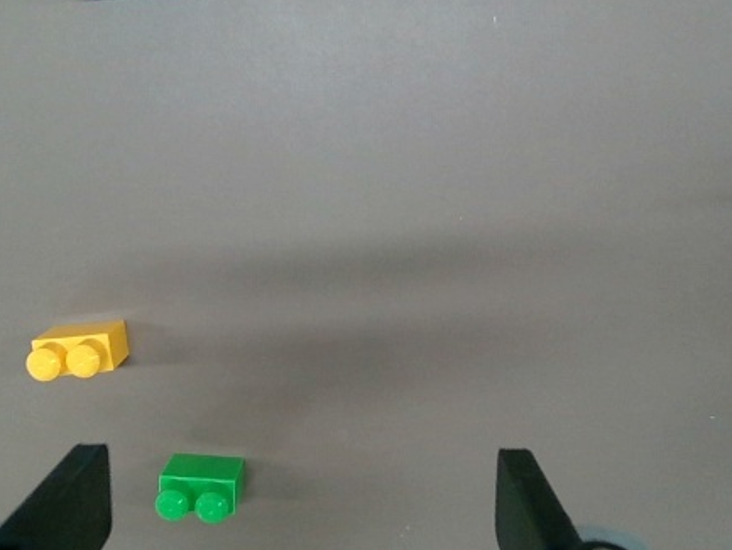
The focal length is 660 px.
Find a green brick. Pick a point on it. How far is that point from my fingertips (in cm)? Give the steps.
Where the fingertips would meet: pixel (307, 461), depth: about 16.4 cm
Green brick: pixel (202, 484), depth: about 52.6 cm
Ahead = object depth - fingertip depth = 52.6 - 16.4 = 36.2 cm
Right of the fingertips: about -10.8 cm
Down from the fingertips: about 15.6 cm
Straight-line distance = sqrt(ahead^2 + right^2 + down^2) = sqrt(36.2^2 + (-10.8)^2 + 15.6^2) = 40.9 cm
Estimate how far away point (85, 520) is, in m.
0.136
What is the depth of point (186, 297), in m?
0.545
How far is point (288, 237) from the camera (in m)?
0.538
